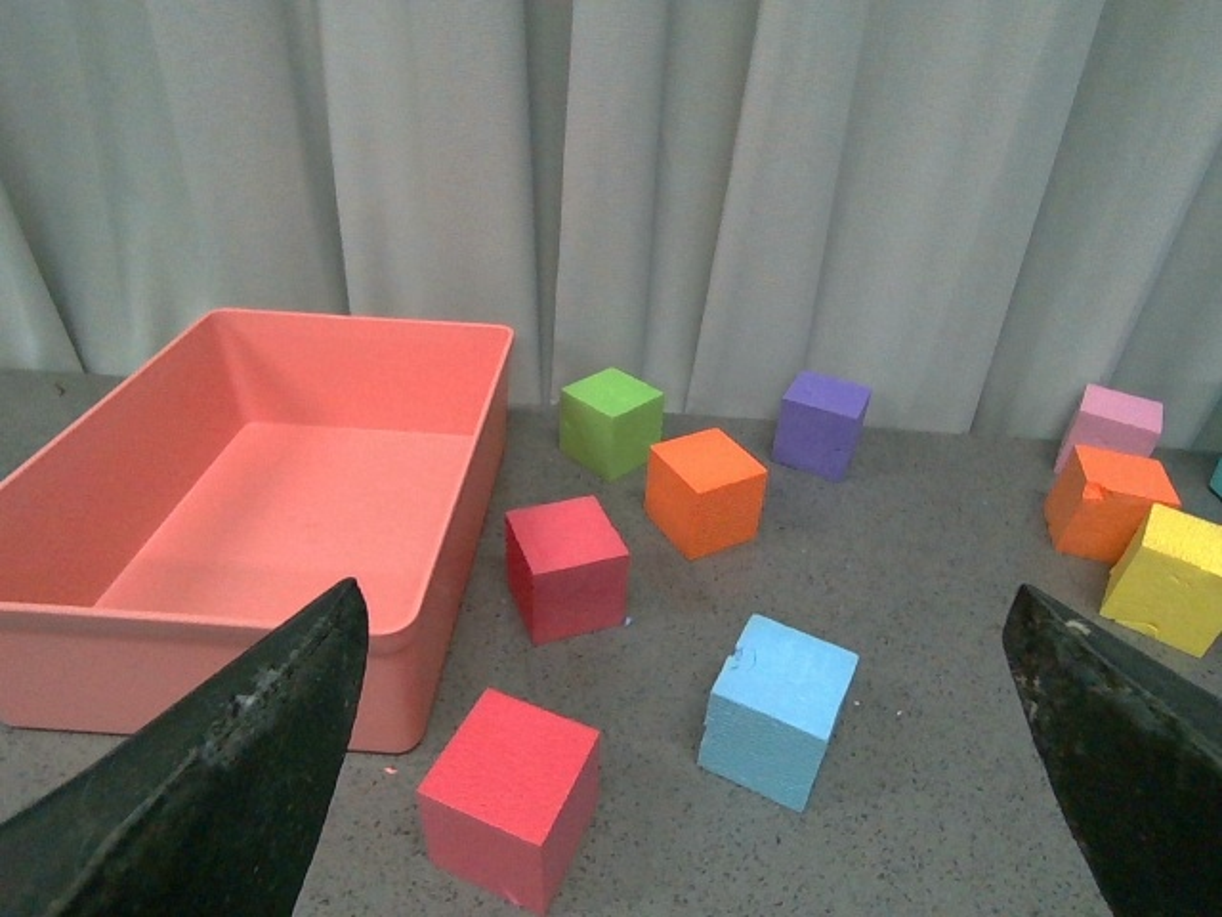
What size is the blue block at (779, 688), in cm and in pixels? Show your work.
True size ≈ 8.2 cm
Edge pixels: (745, 786), (800, 633)
Size in the image = √((800 - 745)² + (786 - 633)²) = 163 px
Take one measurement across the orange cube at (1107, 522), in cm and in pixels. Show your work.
True size ≈ 8.1 cm
Edge pixels: (1100, 561), (1122, 454)
Size in the image = √((1122 - 1100)² + (561 - 454)²) = 109 px
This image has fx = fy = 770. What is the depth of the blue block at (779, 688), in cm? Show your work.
Distance = focal length · true size / size in the image = 770 · 8.2 / 163 = 38.7 cm
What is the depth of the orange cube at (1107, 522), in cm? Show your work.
Distance = focal length · true size / size in the image = 770 · 8.1 / 109 = 57.2 cm
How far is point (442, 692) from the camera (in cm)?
42.9
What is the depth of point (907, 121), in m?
0.57
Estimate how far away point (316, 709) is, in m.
0.08
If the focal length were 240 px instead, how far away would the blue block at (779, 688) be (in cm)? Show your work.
Distance = focal length · true size / size in the image = 240 · 8.2 / 163 = 12.1 cm
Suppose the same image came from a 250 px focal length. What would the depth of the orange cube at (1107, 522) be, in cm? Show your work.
Distance = focal length · true size / size in the image = 250 · 8.1 / 109 = 18.6 cm
